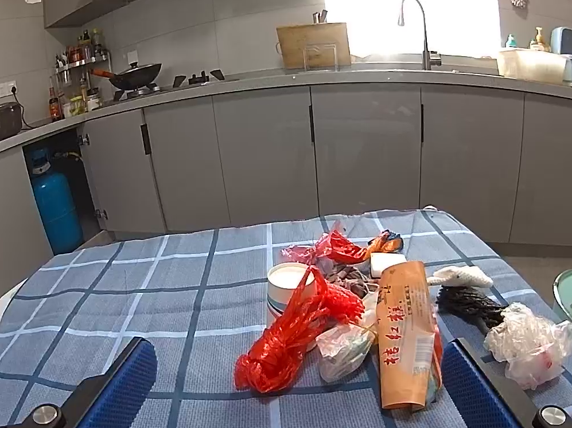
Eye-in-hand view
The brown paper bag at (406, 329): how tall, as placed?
Its top is 3.4 inches up.
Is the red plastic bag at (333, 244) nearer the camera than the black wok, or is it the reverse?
The red plastic bag is the nearer one.
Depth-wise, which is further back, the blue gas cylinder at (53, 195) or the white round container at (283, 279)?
The blue gas cylinder is further.
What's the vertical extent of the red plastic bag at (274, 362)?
It's 2.8 inches tall.
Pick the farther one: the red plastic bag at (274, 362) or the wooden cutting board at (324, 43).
It's the wooden cutting board.
